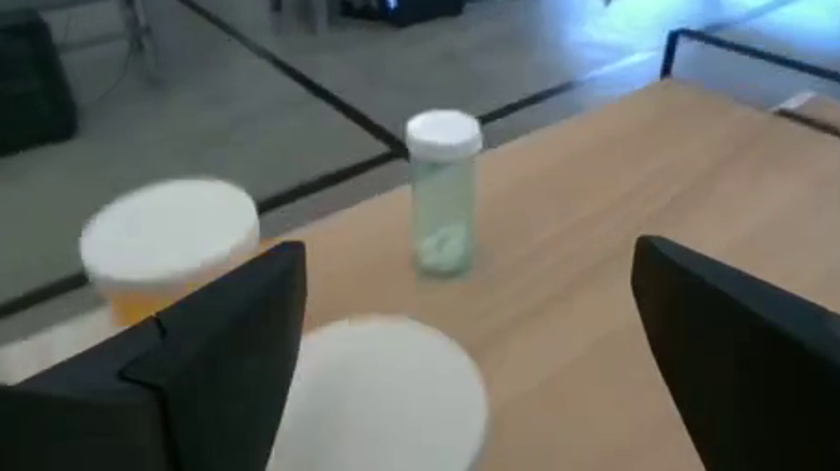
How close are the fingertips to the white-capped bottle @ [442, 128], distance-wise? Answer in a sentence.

From the end effector fingertips to the white-capped bottle it is 11.0 cm.

